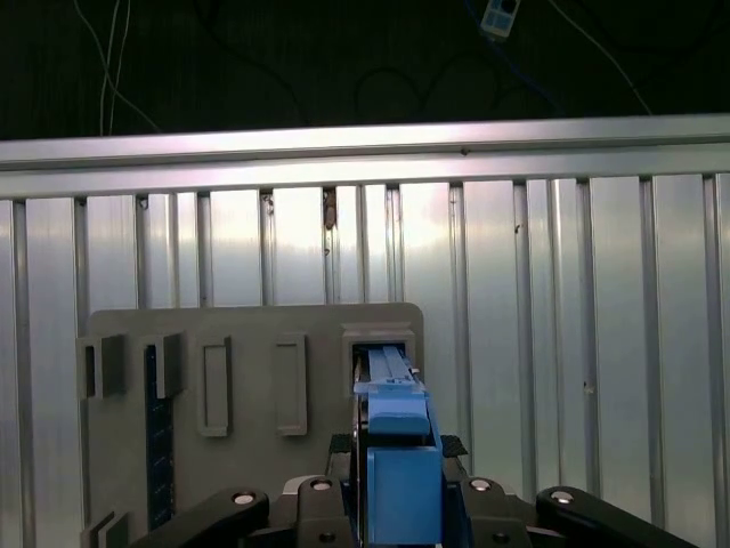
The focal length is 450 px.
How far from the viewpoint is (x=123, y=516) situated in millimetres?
272

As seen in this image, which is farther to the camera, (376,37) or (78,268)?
(376,37)

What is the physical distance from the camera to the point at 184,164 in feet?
0.941

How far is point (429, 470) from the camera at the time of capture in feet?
0.423

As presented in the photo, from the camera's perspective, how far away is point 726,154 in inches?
11.04

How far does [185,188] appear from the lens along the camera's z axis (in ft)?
0.938

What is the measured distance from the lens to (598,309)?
28.2 centimetres

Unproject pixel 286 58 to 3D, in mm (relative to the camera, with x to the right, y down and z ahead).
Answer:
(-190, -552, 1119)

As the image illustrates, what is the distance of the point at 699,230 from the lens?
0.281 metres

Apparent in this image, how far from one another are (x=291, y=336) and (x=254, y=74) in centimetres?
103.9

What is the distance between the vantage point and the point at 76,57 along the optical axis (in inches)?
44.83

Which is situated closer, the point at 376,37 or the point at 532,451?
the point at 532,451

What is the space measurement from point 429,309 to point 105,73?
122.7 centimetres

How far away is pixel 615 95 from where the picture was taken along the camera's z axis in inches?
43.58

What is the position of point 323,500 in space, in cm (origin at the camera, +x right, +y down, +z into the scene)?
(-1.0, 5.3, 10.8)

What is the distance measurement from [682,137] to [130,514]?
0.414 m

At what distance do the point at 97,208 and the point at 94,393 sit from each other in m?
0.115

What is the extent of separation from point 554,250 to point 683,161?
98mm

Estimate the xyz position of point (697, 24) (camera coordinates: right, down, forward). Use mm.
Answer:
(831, -636, 1113)

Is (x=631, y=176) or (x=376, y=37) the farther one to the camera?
(x=376, y=37)

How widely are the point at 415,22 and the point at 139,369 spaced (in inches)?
43.93
